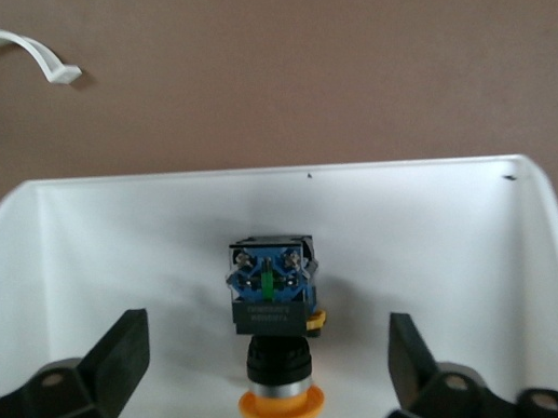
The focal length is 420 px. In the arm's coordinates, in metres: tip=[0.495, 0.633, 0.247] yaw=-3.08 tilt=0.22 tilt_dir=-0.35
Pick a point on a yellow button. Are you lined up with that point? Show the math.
Yellow button: at (274, 325)
Going straight down, the gripper lands at: (289, 295)
Offset right in the picture ≈ -0.007 m
Offset up in the picture ≈ -0.013 m
Picture right, in the arm's axes = (cos(yaw), sin(yaw)) = (cos(-3.08), sin(-3.08)) = (-0.998, -0.062)
Picture up, in the arm's axes = (-sin(yaw), cos(yaw)) = (0.062, -0.998)
Move = offset right * picture right + offset up * picture up = -0.007 * (-0.998, -0.062) + (-0.013) * (0.062, -0.998) = (0.006, 0.013) m
Target = tip + move = (0.495, 0.633) + (0.006, 0.013) = (0.501, 0.646) m
Length of the move = sqrt(0.006^2 + 0.013^2) = 0.014 m
Lined up (within 0.02 m)? 0.014 < 0.02, so yes
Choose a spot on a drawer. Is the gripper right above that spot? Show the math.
Drawer: at (437, 232)
Going straight down, the gripper lands at: (289, 295)
Offset right in the picture ≈ 0.069 m
Offset up in the picture ≈ 0.028 m
Picture right, in the arm's axes = (cos(yaw), sin(yaw)) = (cos(-3.08), sin(-3.08)) = (-0.998, -0.062)
Picture up, in the arm's axes = (-sin(yaw), cos(yaw)) = (0.062, -0.998)
Move = offset right * picture right + offset up * picture up = 0.069 * (-0.998, -0.062) + 0.028 * (0.062, -0.998) = (-0.067, -0.032) m
Target = tip + move = (0.495, 0.633) + (-0.067, -0.032) = (0.428, 0.601) m
Length of the move = sqrt((-0.067)^2 + (-0.032)^2) = 0.074 m
Lined up (within 0.02 m)? 0.074 >= 0.02, so no
